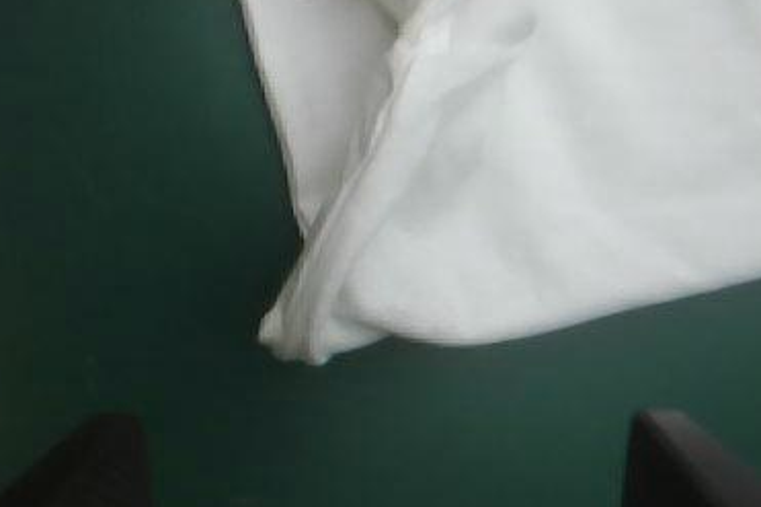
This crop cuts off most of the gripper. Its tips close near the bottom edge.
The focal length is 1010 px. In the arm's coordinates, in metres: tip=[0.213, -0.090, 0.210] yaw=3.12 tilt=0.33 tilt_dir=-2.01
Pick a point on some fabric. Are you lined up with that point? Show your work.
Fabric: at (714, 33)
Spot straight below the gripper: (332, 340)
Error right in the image ≈ 0.104 m
Error up in the image ≈ 0.067 m
Image right, in the arm's axes = (cos(yaw), sin(yaw)) = (cos(3.12), sin(3.12)) = (-1.000, 0.022)
Image up, in the arm's axes = (-sin(yaw), cos(yaw)) = (-0.022, -1.000)
Move = error right * image right + error up * image up = 0.104 * (-1.000, 0.022) + 0.067 * (-0.022, -1.000) = (-0.105, -0.065) m
Target = tip + move = (0.213, -0.090) + (-0.105, -0.065) = (0.108, -0.155) m
Length of the move = sqrt((-0.105)^2 + (-0.065)^2) = 0.123 m
Lined up (within 0.02 m)? 0.123 >= 0.02, so no
